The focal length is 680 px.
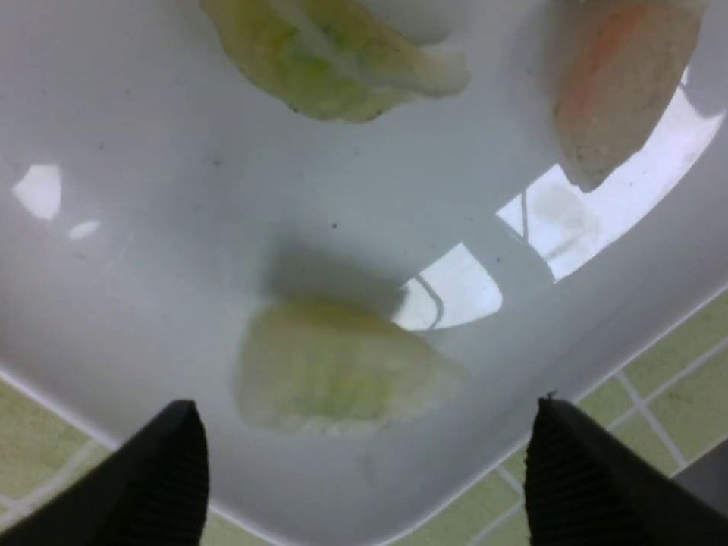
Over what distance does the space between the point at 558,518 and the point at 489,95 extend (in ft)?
0.29

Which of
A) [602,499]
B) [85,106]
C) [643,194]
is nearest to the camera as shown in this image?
[602,499]

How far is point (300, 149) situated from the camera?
0.14 m

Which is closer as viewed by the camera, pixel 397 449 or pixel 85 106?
pixel 85 106

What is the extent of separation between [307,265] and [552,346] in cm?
7.5

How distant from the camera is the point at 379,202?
156mm

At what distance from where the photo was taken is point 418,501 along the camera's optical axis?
18.4cm

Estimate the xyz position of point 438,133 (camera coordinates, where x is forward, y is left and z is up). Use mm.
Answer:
(152, -16, 31)

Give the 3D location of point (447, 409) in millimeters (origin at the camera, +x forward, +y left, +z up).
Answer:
(189, -23, -38)

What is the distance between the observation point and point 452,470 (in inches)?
7.36

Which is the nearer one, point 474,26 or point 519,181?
point 474,26

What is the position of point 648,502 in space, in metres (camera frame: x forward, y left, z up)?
(0.083, -0.034, -0.028)

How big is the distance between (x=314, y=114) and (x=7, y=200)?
62mm

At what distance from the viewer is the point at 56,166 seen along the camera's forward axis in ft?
0.44

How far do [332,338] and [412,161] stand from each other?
4.6cm

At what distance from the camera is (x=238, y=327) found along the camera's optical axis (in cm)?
16.1

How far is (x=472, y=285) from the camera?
6.87 inches

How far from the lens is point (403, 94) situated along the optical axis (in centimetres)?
14.1

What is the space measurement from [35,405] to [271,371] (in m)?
0.06

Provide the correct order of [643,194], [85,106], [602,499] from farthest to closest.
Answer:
1. [643,194]
2. [85,106]
3. [602,499]

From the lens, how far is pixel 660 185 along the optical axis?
176 mm

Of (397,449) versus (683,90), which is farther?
(397,449)

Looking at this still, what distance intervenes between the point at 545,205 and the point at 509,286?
2.3 cm
